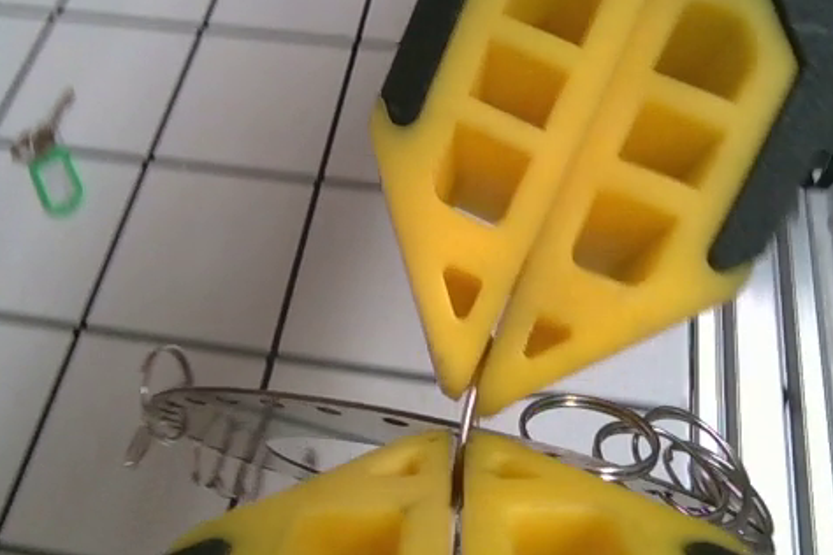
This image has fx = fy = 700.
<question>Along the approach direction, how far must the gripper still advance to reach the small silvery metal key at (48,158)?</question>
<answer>around 29.5 centimetres</answer>
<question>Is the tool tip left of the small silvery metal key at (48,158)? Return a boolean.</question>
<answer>false</answer>
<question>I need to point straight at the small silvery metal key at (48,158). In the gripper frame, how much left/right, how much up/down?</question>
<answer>22.8 centimetres to the left, 7.3 centimetres down</answer>
